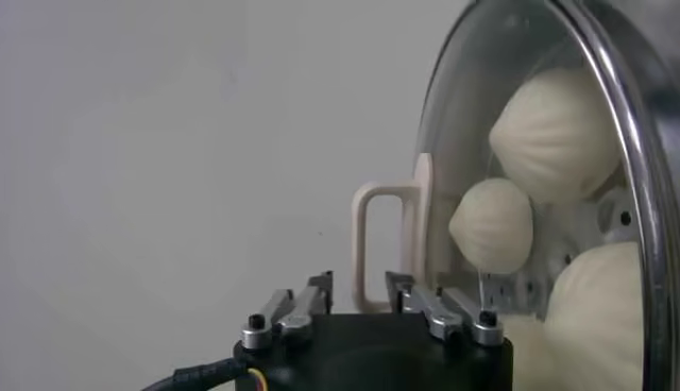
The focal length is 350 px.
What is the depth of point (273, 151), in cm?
52.1
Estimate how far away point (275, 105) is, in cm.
50.9
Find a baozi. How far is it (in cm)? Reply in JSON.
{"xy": [593, 319], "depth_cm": 13.7}
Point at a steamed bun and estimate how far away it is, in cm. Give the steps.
Pixel: (492, 224)
Opposite edges: (464, 195), (526, 257)
Span in pixels = sqrt((526 - 464)^2 + (257 - 195)^2) = 88 px
Actual span ≈ 6.6 cm
Distance from the camera = focal length * actual span / span in pixels = 350 * 6.6 / 88 = 26.2 cm
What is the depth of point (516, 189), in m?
0.268
